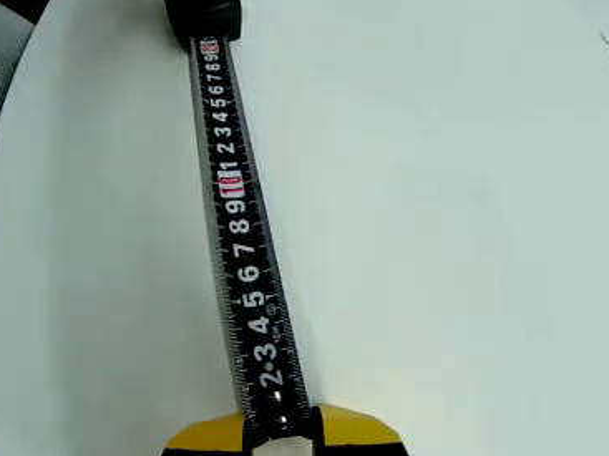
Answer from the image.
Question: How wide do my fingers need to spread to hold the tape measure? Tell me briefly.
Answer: Approximately 2.4 cm.

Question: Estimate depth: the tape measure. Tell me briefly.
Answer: 12.1 cm.

